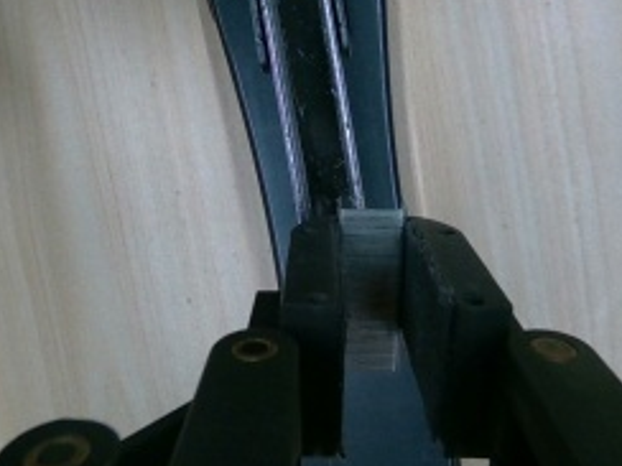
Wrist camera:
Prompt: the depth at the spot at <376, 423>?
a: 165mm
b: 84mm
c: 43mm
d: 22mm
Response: a

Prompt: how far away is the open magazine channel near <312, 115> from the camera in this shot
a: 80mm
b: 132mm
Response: b

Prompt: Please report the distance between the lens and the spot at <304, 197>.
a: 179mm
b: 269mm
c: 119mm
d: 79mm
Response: c

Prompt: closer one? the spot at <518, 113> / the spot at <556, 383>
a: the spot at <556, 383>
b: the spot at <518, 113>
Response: a

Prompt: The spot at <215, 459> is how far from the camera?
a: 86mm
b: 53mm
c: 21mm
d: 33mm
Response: b

